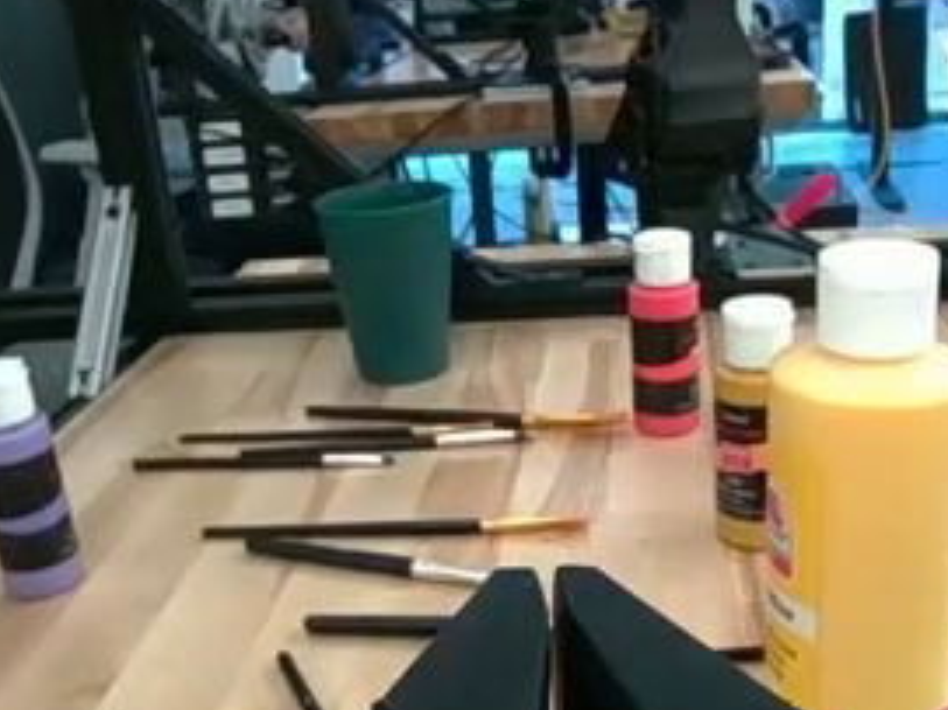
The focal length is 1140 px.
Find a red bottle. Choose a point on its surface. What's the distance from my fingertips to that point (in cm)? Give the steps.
Where the fingertips would meet: at (572, 632), depth ≈ 10.9 cm
Red bottle: at (662, 295), depth ≈ 54.6 cm
Ahead = object depth - fingertip depth = 54.6 - 10.9 = 43.7 cm
Right of the fingertips ≈ 8.6 cm
Down from the fingertips ≈ -8.7 cm
Distance = sqrt(ahead^2 + right^2 + down^2) = sqrt(43.7^2 + 8.6^2 + (-8.7)^2) = 45.4 cm
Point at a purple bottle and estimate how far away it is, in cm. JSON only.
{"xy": [12, 435], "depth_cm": 45.7}
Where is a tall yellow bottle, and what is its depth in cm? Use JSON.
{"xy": [872, 389], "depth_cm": 25.9}
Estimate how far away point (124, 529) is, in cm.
53.5
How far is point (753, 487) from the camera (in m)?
0.454
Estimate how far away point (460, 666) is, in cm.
8.2
